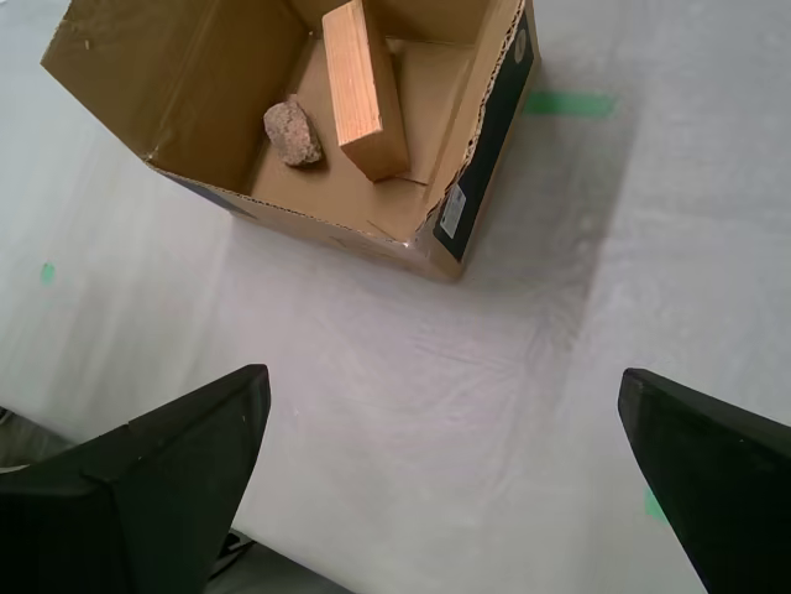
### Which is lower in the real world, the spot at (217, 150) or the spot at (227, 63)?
the spot at (217, 150)

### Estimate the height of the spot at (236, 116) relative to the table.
1.8 inches

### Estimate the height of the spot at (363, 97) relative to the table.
2.7 inches

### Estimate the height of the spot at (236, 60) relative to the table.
2.7 inches

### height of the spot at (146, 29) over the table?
5.5 inches

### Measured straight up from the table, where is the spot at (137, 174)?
0.0 inches

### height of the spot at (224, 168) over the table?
1.4 inches

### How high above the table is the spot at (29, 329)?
0.0 inches

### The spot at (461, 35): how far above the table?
0.7 inches

